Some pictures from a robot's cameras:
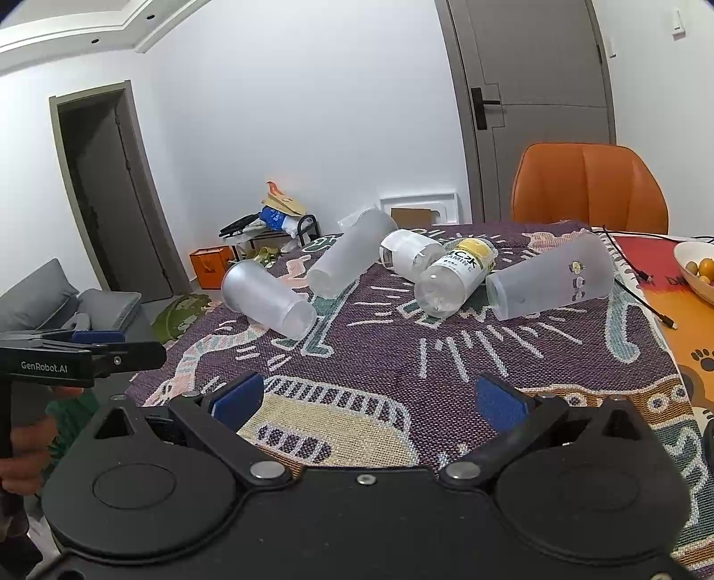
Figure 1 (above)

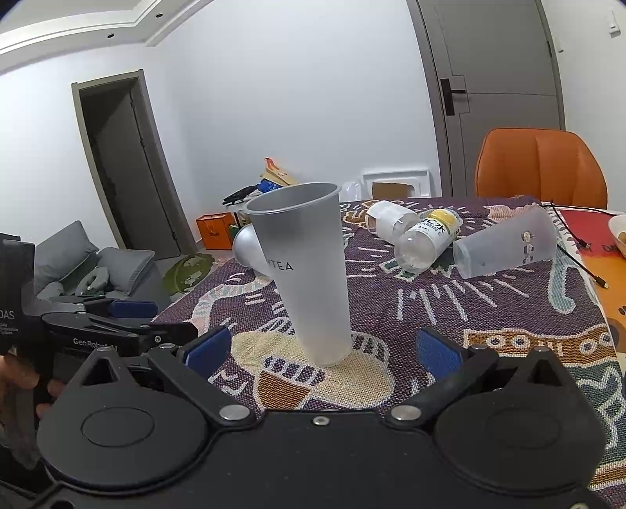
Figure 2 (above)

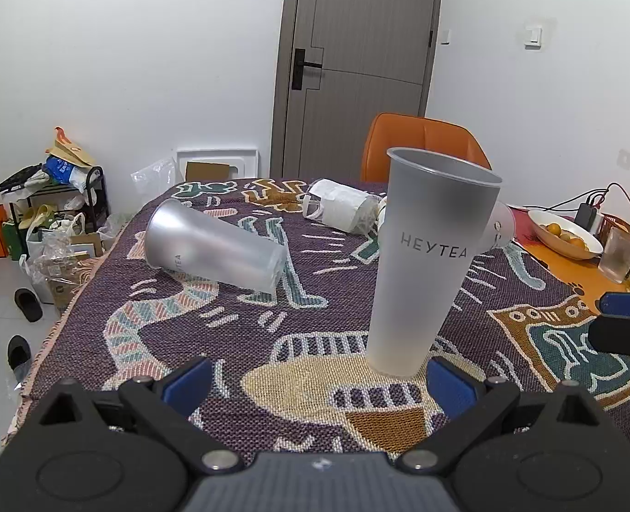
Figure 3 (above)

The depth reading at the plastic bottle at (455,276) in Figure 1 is 38 cm.
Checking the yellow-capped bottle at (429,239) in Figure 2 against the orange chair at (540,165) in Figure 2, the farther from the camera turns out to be the orange chair.
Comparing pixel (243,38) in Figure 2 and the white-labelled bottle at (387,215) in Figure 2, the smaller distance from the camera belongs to the white-labelled bottle at (387,215) in Figure 2.
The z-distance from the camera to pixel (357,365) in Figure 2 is 30 cm.
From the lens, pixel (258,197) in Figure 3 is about 61 cm away.
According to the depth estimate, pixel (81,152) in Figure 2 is 167 cm from the camera.
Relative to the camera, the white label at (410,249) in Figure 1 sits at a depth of 46 cm.
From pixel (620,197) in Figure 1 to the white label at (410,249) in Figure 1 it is 70 cm.
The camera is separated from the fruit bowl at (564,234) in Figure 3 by 61 cm.
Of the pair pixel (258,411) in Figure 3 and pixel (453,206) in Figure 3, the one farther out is pixel (258,411) in Figure 3.
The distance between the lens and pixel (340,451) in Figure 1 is 26 cm.
